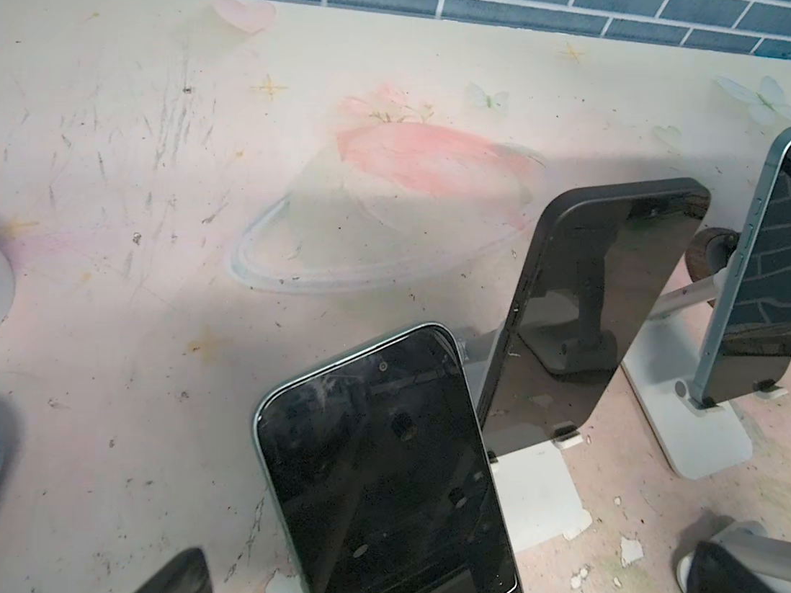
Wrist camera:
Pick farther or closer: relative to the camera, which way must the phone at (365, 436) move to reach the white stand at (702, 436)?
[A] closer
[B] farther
[B]
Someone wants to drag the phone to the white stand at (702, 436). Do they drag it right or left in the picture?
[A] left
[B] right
[B]
